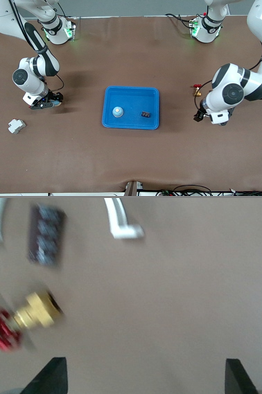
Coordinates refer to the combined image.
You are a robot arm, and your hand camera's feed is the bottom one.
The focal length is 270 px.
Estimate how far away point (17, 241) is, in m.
0.317
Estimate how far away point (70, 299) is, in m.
0.320
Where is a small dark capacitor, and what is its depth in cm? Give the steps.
Pixel: (46, 233)
Edge pixels: (40, 264), (48, 206)
Apparent size = sqrt((48 - 40)^2 + (264 - 206)^2) = 59 px
True size ≈ 6.2 cm
Distance from the camera = focal length * true size / apparent size = 270 * 6.2 / 59 = 28.4 cm
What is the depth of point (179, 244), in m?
0.289
